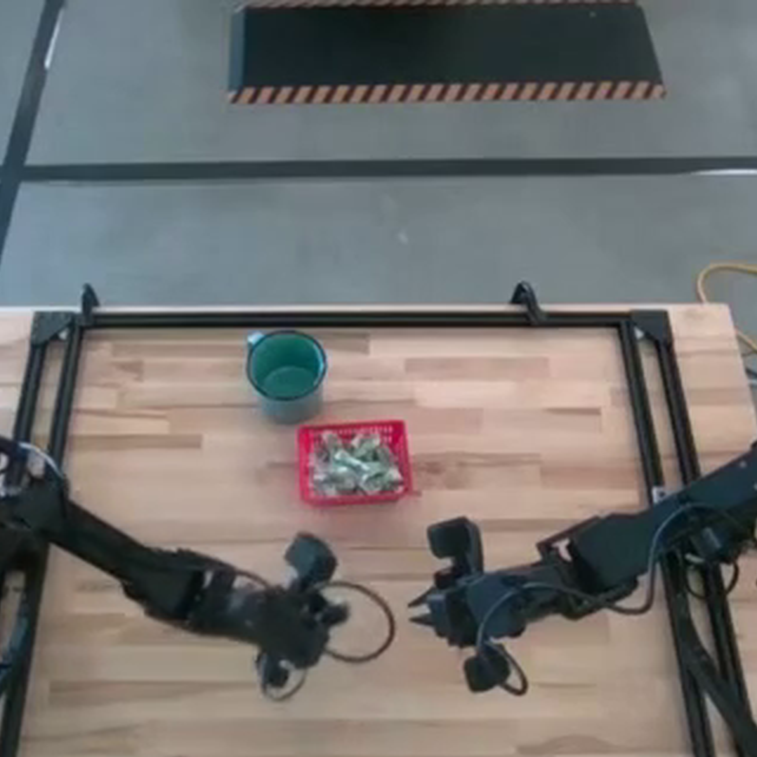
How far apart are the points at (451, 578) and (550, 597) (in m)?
0.135
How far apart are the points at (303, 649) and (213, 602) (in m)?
0.117
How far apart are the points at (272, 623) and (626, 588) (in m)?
0.350
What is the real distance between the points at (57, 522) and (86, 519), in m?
0.029
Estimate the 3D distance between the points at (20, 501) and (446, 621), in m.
0.429
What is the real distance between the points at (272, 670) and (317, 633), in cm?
10.9
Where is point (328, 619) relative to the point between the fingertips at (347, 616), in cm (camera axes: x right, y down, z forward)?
-2.4, -0.2, -2.1
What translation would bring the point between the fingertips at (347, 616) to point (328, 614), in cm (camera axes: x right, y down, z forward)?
-2.4, -1.2, -3.5
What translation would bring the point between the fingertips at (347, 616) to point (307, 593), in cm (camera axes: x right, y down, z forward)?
-4.9, -4.6, -7.0
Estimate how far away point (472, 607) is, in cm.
77.7
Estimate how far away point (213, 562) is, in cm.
81.6
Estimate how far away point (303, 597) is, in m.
0.896
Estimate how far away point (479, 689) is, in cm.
80.5
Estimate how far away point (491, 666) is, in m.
0.810
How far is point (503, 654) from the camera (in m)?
0.833
